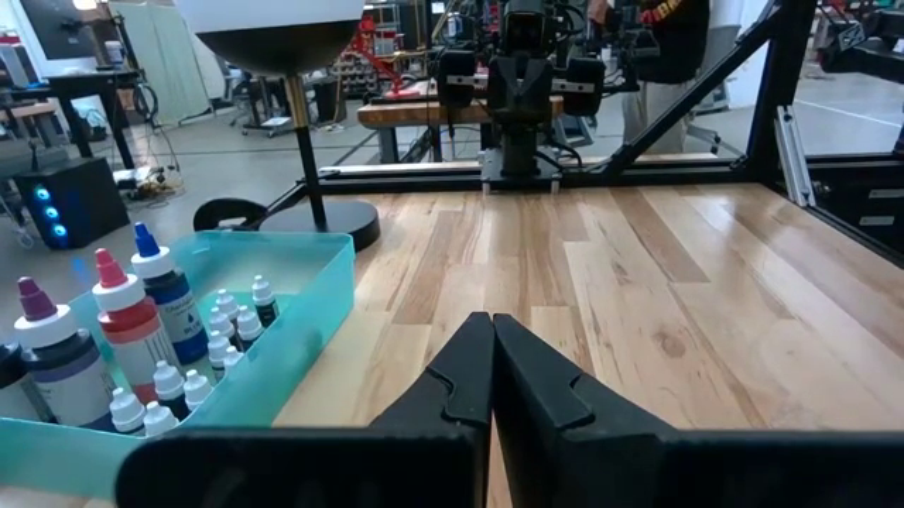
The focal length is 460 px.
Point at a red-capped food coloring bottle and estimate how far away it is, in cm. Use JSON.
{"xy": [130, 319], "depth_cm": 31.5}
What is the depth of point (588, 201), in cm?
67.2
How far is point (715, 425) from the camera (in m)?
0.288
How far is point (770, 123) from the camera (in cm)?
67.0
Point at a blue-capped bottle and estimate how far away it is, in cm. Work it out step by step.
Position in the image: (161, 275)
Edge pixels: (135, 225), (202, 358)
Size in pixels = sqrt((202 - 135)^2 + (358 - 225)^2) = 149 px
Real size ≈ 11.9 cm
Distance from the camera = focal length * real size / size in pixels = 460 * 11.9 / 149 = 36.7 cm
